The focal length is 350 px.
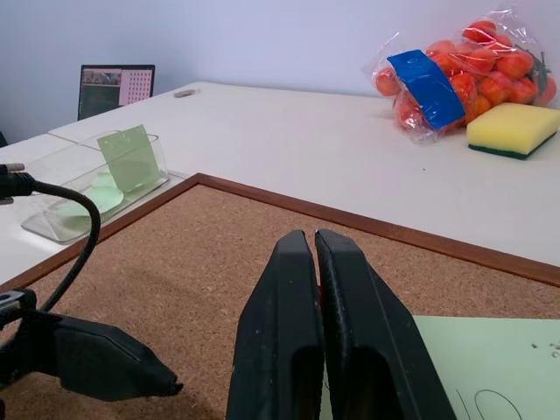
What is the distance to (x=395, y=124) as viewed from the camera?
46.8cm

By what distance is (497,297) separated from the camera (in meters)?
0.20

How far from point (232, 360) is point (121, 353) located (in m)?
0.08

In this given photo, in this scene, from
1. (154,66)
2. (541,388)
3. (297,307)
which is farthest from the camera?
(154,66)

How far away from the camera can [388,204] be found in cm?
30.2

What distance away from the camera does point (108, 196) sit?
0.37 m

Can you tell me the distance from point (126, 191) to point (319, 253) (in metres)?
0.33

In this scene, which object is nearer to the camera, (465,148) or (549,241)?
(549,241)

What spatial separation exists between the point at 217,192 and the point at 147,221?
75 millimetres

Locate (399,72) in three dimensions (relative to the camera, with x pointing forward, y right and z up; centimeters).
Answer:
(41.9, 15.5, 17.2)

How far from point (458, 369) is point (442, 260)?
0.08 m

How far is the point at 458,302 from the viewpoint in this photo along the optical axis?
0.20 metres

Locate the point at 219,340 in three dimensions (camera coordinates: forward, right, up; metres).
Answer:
(0.199, -0.033, -0.077)

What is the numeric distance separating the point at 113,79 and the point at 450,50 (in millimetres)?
914

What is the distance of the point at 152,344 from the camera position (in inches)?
7.92

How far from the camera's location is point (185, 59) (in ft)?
2.84

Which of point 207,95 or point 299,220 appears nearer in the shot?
point 299,220

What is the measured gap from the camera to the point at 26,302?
145 mm

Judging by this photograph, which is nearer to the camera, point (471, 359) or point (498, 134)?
point (471, 359)

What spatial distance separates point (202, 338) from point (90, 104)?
1052 mm

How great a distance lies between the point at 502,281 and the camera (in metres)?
0.21

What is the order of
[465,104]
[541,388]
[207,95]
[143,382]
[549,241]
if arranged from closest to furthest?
[143,382], [541,388], [549,241], [465,104], [207,95]

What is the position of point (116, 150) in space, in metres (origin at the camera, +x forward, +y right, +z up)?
(0.347, -0.162, 0.062)
